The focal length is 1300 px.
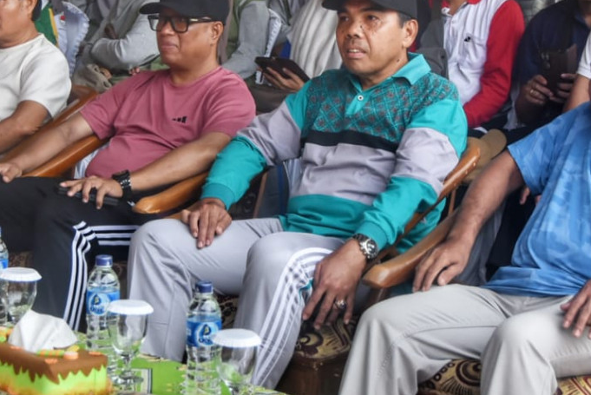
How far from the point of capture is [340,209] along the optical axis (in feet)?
11.7

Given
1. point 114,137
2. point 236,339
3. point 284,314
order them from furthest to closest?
1. point 114,137
2. point 284,314
3. point 236,339

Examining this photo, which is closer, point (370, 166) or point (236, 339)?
point (236, 339)

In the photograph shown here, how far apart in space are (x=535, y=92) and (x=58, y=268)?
1.66 metres

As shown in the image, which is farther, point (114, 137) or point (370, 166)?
point (114, 137)

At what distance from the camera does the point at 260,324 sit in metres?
3.24

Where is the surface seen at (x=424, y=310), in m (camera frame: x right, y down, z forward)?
(0.30, 0.26, 3.07)

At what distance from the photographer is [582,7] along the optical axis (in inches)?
172

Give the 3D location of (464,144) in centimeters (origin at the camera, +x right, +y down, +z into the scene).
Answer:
(46, -15, 359)

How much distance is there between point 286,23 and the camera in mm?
6461

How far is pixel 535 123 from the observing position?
436 centimetres

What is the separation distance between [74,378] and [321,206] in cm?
129

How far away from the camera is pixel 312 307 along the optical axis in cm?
326

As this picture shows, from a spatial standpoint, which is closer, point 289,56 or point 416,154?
point 416,154

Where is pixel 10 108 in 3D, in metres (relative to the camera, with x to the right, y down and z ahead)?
(-1.00, -0.31, 4.55)

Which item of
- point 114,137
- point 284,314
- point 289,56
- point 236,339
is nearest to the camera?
point 236,339

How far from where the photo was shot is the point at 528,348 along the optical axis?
283 centimetres

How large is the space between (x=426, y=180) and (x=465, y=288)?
337 mm

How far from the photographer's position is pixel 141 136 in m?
4.13

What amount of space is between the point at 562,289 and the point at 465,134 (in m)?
0.61

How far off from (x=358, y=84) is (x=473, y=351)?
0.91 meters

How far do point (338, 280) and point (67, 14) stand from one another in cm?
299

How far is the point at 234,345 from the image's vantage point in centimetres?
248
